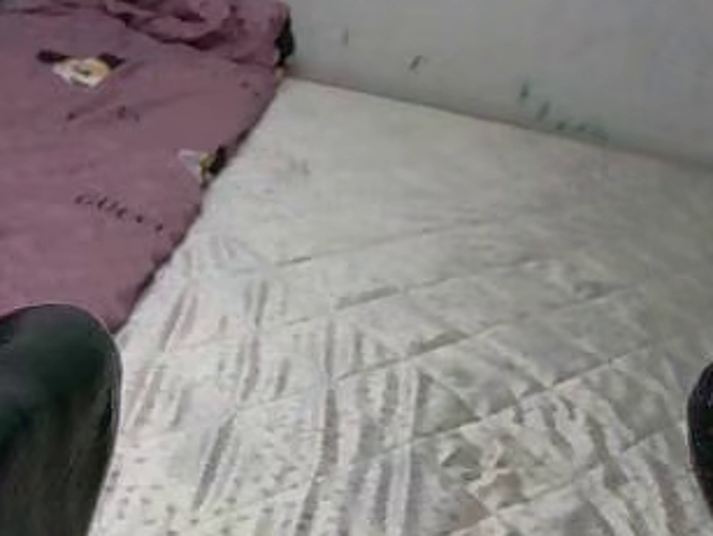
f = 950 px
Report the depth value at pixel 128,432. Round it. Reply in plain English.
From where the picture was taken, pixel 128,432 is about 69 centimetres away.
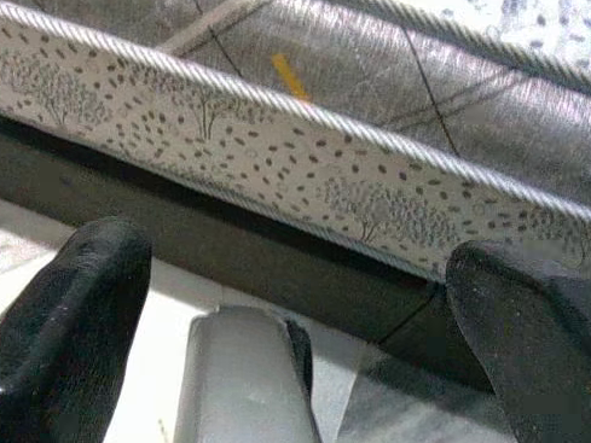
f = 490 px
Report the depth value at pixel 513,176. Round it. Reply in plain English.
From where the picture was taken, pixel 513,176 is about 30 centimetres away.
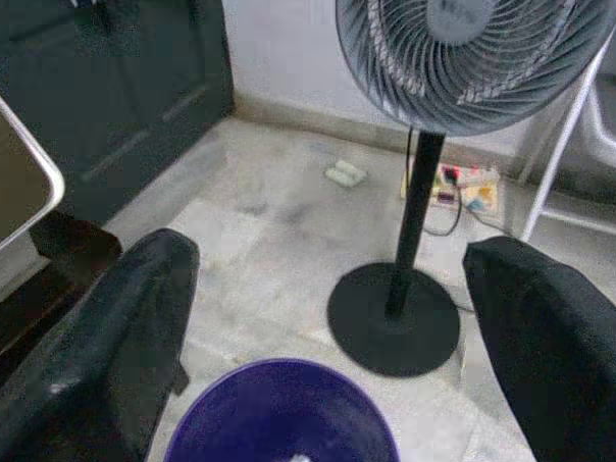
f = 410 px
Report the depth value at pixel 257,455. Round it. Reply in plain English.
From where the picture was taken, pixel 257,455 is about 65 centimetres away.
